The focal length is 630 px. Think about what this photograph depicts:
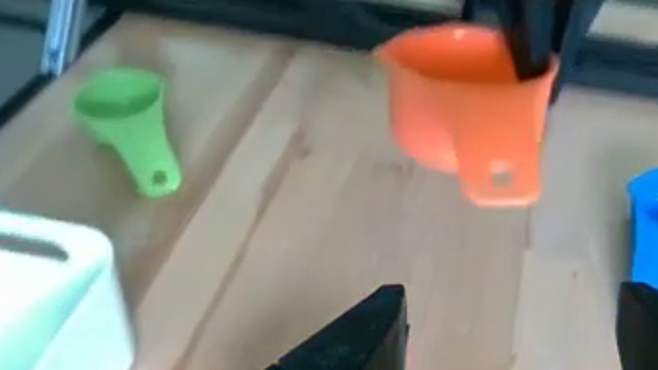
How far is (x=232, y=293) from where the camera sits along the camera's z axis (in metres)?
0.43

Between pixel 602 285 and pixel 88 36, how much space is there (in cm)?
52.1

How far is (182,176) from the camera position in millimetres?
507

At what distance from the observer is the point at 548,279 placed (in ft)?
1.36

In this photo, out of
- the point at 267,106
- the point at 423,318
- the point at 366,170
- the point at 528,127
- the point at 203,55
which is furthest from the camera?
the point at 203,55

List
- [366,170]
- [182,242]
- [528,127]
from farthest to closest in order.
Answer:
[366,170]
[182,242]
[528,127]

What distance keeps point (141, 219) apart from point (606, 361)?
332 mm

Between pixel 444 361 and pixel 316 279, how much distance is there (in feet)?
0.34

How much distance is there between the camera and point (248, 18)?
645 millimetres

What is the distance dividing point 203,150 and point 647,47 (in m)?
0.43

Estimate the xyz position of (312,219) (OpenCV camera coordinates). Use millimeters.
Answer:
(-10, 25, 469)

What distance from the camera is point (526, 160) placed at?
221 millimetres

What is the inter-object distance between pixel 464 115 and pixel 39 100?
0.45 meters

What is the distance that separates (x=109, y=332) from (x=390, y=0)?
1.440 ft

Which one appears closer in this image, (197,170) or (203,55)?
(197,170)

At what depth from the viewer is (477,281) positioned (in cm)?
41.9

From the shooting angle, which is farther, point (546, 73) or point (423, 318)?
point (423, 318)

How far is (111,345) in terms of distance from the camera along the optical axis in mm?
362

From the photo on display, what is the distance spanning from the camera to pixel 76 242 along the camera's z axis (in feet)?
1.20

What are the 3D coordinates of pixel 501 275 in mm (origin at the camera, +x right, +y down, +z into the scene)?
(118, 62, 420)

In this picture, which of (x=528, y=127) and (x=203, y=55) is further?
(x=203, y=55)

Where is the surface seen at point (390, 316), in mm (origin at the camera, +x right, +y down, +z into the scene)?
(9, 19, 89)

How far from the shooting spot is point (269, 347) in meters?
0.39
